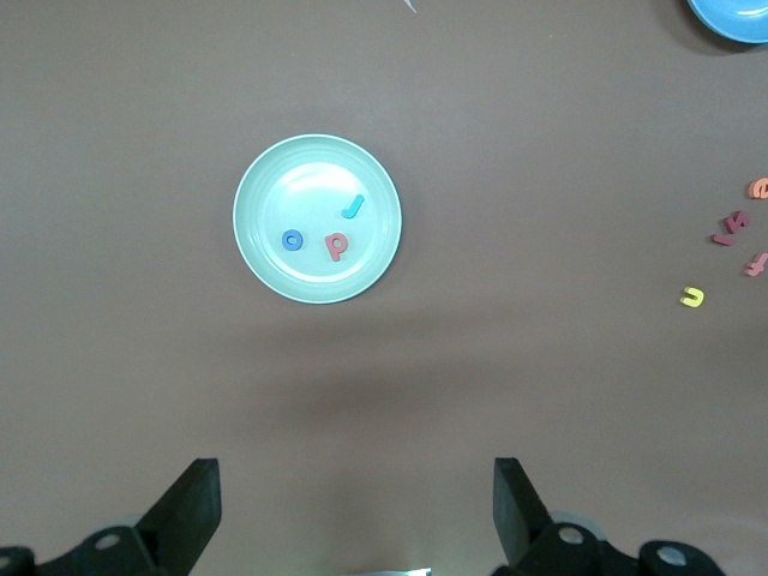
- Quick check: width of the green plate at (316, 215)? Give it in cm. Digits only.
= 19.6
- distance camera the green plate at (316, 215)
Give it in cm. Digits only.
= 56.4
